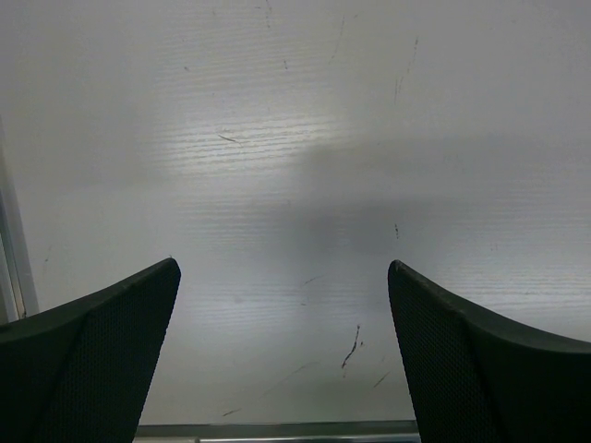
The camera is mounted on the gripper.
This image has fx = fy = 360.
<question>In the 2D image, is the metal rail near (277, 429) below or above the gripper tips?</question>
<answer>below</answer>
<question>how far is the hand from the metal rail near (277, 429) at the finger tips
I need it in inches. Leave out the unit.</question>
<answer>9.1</answer>
